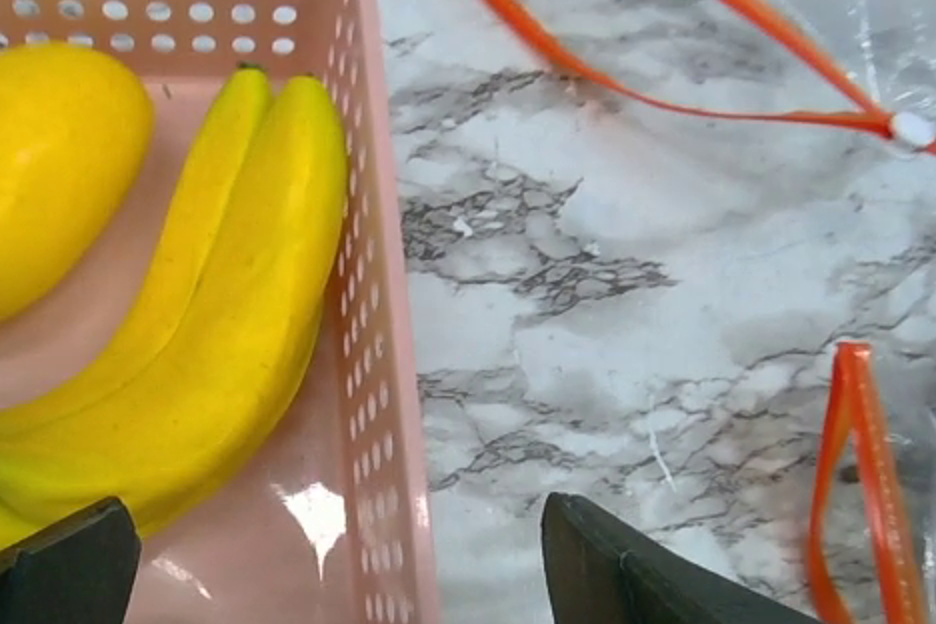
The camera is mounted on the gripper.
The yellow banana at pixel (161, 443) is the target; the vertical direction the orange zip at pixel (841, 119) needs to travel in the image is down.
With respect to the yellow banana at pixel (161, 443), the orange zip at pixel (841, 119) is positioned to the right in the frame.
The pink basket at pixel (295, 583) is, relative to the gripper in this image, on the left.
